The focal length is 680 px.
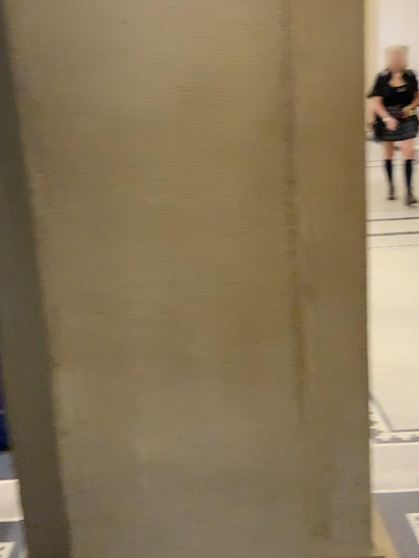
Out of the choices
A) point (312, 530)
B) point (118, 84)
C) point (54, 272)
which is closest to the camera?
point (118, 84)

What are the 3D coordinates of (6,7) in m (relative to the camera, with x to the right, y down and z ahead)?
(-0.39, -0.52, 1.26)

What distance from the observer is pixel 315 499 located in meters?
1.80

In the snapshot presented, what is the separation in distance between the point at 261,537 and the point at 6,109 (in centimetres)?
112

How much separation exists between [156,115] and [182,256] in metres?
0.29

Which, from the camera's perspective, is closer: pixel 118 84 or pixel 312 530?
pixel 118 84

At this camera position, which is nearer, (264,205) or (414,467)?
(264,205)

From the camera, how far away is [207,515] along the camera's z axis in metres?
1.56

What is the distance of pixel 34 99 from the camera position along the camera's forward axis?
4.22ft

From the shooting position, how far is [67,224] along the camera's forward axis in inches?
53.7

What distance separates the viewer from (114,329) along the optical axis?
4.69 ft

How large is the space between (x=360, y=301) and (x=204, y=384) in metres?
0.45

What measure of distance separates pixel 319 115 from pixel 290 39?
0.60ft

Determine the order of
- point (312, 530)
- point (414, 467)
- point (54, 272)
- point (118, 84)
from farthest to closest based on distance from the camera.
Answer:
point (414, 467) > point (312, 530) > point (54, 272) > point (118, 84)

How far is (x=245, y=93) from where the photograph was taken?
130cm

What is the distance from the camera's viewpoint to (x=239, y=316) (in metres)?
1.43

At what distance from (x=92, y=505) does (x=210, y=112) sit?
0.90m

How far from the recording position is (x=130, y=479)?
153 centimetres

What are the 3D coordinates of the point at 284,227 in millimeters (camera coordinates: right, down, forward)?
(151, -104, 1379)

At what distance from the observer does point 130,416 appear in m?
1.49

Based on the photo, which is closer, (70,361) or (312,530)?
(70,361)

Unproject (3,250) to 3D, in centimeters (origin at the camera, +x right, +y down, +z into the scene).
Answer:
(-49, -7, 162)

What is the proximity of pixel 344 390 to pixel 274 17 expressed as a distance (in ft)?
3.00
